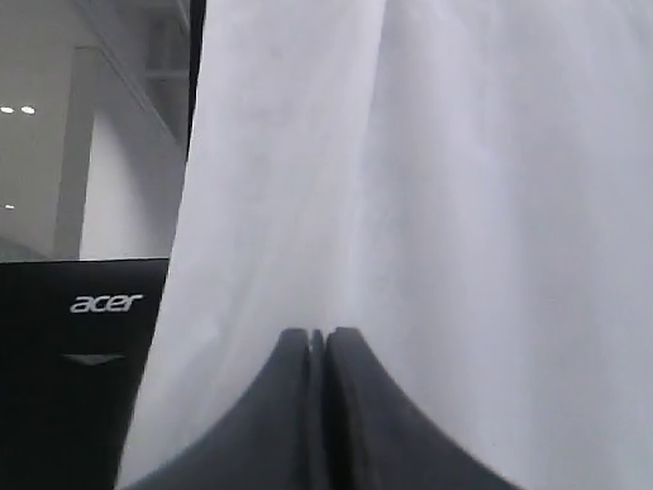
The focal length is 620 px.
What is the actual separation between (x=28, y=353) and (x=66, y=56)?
333.3 centimetres

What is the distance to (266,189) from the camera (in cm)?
75.9

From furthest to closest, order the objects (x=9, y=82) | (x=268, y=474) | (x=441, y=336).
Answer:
(x=9, y=82)
(x=441, y=336)
(x=268, y=474)

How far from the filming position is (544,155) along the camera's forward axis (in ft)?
2.401

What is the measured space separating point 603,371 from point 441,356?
0.176 meters

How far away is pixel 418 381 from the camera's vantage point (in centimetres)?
69.5

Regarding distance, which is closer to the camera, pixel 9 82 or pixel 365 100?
pixel 365 100

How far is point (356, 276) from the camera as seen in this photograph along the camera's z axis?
0.716 metres

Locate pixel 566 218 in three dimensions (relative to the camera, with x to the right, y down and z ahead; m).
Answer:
(0.274, -0.031, 0.715)

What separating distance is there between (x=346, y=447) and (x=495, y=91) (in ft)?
2.444

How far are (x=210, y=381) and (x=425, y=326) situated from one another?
0.811 ft

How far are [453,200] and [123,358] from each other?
44.2 cm

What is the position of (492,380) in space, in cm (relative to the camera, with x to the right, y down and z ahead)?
(18.1, 14.7, 68.2)

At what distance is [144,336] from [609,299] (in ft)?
1.795

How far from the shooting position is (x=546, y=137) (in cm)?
73.4

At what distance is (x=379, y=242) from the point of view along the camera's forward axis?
29.10 inches

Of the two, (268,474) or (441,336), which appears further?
(441,336)

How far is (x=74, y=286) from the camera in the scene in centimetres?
81.4

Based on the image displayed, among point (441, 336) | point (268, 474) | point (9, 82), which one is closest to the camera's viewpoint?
point (268, 474)

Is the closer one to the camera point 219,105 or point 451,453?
point 451,453

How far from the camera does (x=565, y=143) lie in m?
0.723

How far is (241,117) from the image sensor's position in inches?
30.81

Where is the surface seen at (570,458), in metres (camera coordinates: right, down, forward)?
(0.265, 0.232, 0.687)
